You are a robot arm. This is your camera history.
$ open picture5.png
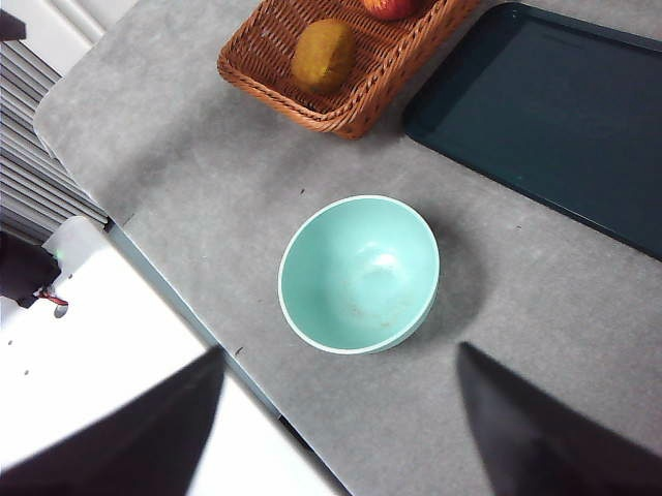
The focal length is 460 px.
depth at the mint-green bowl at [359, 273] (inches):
15.0
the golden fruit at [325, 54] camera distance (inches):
17.1
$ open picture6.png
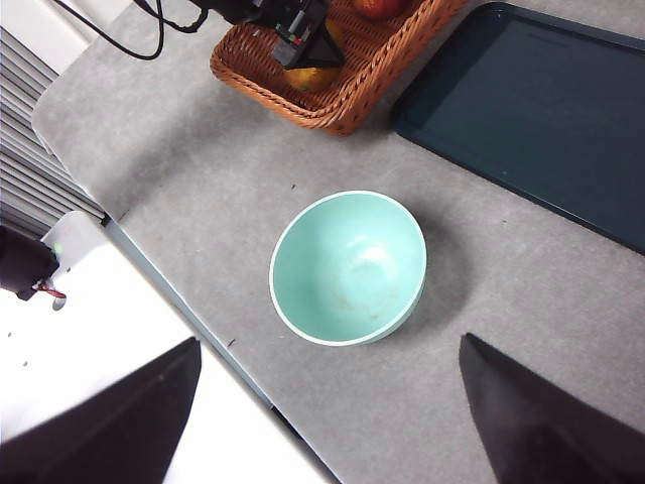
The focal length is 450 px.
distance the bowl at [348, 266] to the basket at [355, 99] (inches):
5.6
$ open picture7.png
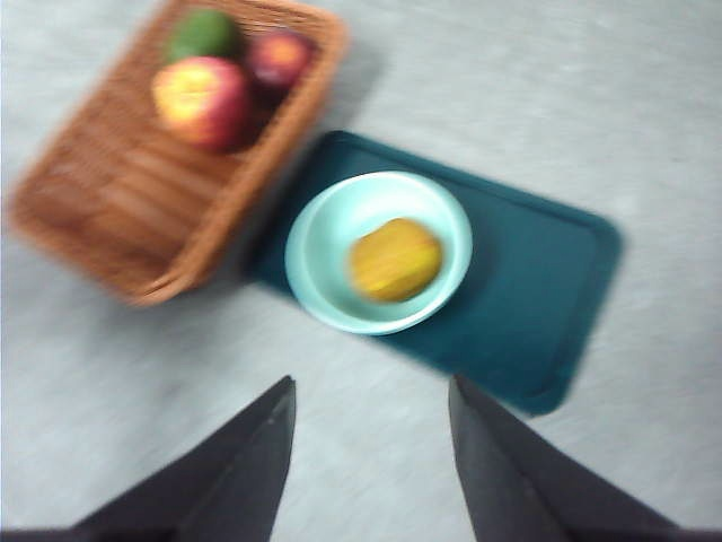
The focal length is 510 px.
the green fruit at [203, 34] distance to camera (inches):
17.3
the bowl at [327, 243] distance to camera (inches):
15.1
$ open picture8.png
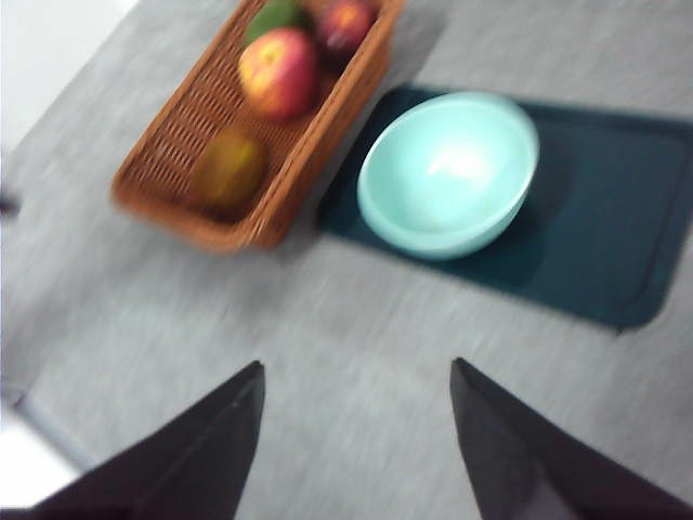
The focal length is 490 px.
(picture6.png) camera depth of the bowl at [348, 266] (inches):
15.0
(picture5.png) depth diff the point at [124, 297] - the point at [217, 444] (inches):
3.9
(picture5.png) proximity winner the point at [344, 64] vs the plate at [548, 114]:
plate at [548, 114]
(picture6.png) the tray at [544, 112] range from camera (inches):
14.8
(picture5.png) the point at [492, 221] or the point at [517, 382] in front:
point at [517, 382]
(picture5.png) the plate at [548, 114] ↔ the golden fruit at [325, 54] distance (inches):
8.0
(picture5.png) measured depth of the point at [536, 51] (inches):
16.1
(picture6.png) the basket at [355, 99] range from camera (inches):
15.1
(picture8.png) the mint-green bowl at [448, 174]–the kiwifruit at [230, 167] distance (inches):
7.5
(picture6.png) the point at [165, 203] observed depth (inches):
19.6
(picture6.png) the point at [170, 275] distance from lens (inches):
17.9
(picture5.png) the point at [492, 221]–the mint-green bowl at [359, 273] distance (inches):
4.4
